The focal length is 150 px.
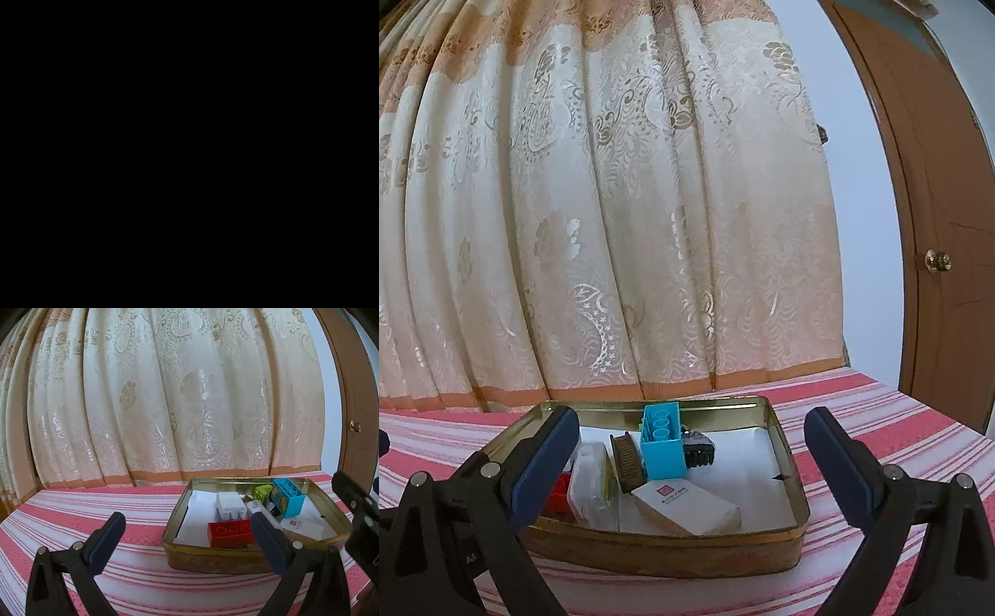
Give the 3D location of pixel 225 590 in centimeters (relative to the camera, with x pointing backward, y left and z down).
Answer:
(-12.7, -4.3, 15.0)

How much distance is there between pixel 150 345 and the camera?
29.1 centimetres

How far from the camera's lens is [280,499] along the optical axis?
20.5cm

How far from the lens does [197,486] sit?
33.9 centimetres

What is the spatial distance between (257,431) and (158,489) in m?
0.32

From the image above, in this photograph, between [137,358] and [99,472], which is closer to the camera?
[137,358]

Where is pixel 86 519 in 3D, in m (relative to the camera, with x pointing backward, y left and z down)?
(-0.265, 0.236, 0.128)

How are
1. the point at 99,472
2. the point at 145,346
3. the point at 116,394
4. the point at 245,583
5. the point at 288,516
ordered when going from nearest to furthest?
the point at 245,583 → the point at 288,516 → the point at 145,346 → the point at 116,394 → the point at 99,472

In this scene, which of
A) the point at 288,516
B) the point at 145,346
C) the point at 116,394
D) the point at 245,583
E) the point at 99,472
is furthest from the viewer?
the point at 99,472

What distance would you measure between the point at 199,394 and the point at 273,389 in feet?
0.71

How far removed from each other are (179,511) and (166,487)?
179 millimetres

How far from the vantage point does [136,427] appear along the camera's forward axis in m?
0.39

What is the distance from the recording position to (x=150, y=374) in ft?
1.05

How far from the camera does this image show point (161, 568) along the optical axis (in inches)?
6.48

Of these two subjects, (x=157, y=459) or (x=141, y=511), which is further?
(x=157, y=459)

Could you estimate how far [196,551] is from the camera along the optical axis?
14.5cm

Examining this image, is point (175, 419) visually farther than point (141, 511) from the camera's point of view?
Yes

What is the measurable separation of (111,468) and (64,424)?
24.2 centimetres

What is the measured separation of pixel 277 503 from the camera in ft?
0.71

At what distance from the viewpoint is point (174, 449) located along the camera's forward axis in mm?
400

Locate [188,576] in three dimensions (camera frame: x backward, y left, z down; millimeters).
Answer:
(-151, 1, 146)

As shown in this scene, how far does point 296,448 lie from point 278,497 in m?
0.29

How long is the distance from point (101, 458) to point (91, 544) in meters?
0.39
